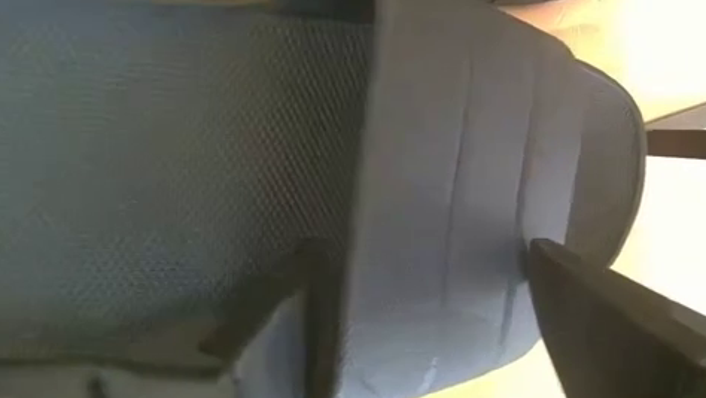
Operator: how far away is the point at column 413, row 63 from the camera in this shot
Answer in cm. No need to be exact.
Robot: About 9 centimeters
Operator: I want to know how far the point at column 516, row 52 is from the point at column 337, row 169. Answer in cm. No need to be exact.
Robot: About 5 centimeters
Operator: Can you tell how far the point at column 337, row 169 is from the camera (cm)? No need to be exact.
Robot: About 10 centimeters
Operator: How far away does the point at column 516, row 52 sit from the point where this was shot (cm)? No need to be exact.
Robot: About 10 centimeters
